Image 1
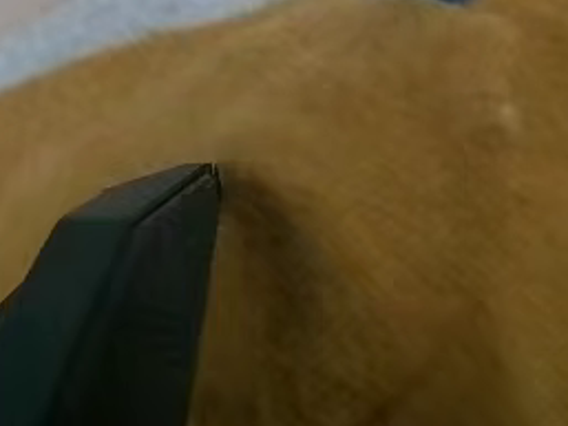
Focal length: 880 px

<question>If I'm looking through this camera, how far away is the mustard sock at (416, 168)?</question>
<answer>10.0 centimeters</answer>
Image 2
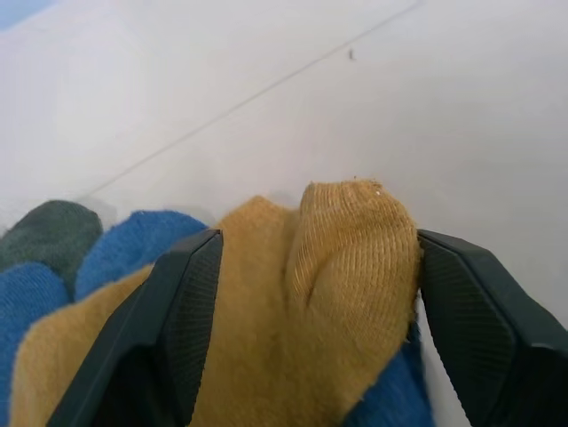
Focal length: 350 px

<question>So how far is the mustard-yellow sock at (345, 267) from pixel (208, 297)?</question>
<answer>3.6 centimeters</answer>
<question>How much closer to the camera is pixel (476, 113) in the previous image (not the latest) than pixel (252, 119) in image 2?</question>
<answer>11.8 centimeters</answer>
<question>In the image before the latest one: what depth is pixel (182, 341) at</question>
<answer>8.9 centimeters</answer>
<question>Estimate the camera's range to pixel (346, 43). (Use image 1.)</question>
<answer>11.4 centimeters</answer>
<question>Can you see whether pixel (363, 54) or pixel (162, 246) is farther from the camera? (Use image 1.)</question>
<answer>pixel (363, 54)</answer>
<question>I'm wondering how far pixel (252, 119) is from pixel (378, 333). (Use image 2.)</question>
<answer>16.7 centimeters</answer>
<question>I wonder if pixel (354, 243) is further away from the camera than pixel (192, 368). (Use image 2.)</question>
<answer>yes</answer>
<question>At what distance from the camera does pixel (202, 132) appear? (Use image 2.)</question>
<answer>23.1 centimeters</answer>
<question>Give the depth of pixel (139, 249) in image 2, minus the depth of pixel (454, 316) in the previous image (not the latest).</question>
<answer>5.0 centimeters</answer>
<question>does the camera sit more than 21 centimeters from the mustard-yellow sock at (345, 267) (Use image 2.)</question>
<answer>no</answer>
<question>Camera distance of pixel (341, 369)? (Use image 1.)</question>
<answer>9.4 centimeters</answer>
